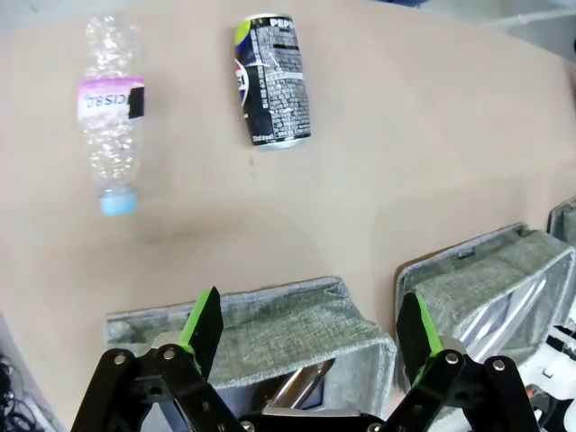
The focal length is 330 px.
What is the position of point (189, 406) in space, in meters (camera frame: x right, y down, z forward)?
(-0.026, 0.050, 0.074)

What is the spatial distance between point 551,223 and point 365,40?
47.7 cm

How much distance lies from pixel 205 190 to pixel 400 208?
8.60 inches

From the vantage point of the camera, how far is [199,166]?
0.967 feet

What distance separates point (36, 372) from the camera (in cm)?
28.3

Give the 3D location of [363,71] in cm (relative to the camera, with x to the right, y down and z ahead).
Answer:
(8.0, -15.2, 31.6)

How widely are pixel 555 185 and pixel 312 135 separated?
48.7 centimetres

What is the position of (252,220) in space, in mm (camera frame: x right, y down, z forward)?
(-35, 4, 320)

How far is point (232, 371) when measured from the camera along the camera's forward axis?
240 mm

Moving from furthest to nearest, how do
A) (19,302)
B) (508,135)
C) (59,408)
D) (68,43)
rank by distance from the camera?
(508,135) > (59,408) > (19,302) > (68,43)

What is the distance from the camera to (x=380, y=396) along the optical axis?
0.997 ft

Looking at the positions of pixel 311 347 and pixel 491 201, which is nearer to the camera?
pixel 311 347

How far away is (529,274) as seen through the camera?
309mm

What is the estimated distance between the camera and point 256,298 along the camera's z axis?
0.334 metres

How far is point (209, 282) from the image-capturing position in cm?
32.2

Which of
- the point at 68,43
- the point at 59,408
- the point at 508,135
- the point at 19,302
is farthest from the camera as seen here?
the point at 508,135

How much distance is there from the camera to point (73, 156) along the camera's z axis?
0.848 feet

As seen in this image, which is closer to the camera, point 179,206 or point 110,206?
point 110,206

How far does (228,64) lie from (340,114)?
0.122 m

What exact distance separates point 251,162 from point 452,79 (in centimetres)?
26.8

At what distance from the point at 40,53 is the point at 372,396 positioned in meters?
0.500

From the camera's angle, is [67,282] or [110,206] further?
[67,282]

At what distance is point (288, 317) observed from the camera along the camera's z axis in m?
0.308
